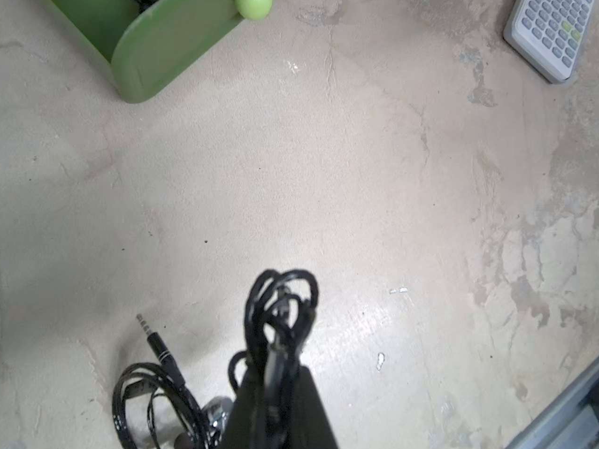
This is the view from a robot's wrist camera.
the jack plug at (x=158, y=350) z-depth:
7.4 in
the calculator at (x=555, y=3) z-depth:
12.6 in
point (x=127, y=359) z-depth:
7.2 in
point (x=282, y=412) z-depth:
3.0 in
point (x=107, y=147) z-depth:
7.4 in
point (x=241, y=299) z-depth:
8.2 in
